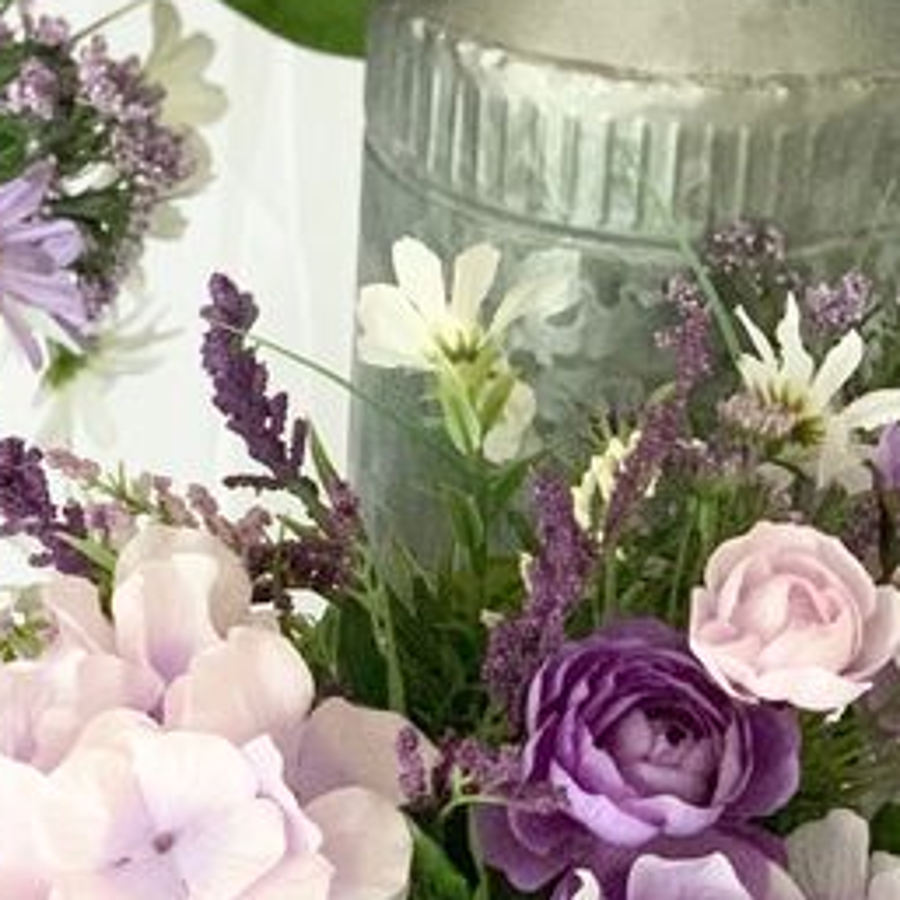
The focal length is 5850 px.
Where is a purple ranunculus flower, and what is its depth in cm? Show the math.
Location: (632, 758)
Edges: (478, 817), (782, 705)
Apparent span = √((782 − 478)² + (817 − 705)²) = 324 px
True span ≈ 5.4 cm
Depth = focal length × true span / apparent span = 5850 × 5.4 / 324 = 97.5 cm
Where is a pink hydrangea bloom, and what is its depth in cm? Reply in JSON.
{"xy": [106, 863], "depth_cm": 97.3}
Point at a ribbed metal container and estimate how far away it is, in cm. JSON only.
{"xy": [698, 15], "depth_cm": 115.6}
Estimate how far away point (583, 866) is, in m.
0.976
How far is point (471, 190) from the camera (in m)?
1.192
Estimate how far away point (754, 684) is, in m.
0.967
